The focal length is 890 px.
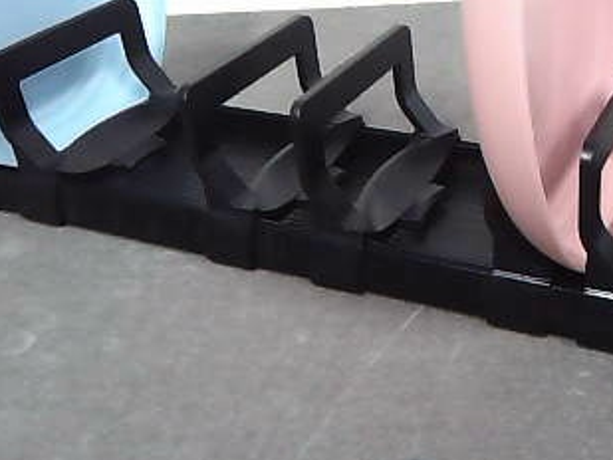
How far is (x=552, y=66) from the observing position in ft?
1.187

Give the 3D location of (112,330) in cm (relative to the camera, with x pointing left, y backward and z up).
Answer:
(7.8, -36.8, -4.1)

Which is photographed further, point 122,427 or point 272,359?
point 272,359

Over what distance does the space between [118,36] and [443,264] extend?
0.248m

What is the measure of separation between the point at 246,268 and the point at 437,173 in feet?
0.338

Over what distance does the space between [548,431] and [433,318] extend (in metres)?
0.075

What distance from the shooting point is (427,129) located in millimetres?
437

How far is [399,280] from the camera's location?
0.361m

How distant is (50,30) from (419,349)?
0.249 meters

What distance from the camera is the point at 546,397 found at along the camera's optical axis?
30.5cm

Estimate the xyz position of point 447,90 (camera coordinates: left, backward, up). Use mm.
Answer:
(-86, -551, 86)

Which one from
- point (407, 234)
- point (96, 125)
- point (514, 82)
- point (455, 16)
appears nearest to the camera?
point (514, 82)

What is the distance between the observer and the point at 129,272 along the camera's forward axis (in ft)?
1.329

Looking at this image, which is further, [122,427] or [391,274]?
[391,274]

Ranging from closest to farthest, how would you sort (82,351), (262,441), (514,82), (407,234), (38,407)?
(514,82)
(262,441)
(38,407)
(82,351)
(407,234)

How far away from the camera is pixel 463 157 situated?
0.441 meters

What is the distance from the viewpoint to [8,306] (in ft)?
1.287

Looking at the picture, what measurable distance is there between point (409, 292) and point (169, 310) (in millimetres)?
100

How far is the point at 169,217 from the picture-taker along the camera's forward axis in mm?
411

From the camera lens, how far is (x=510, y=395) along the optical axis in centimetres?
30.8

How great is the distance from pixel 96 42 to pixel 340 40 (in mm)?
215

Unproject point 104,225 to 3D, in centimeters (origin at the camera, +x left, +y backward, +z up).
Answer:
(9.5, -43.7, 0.2)

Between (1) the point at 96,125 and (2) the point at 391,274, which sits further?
(1) the point at 96,125
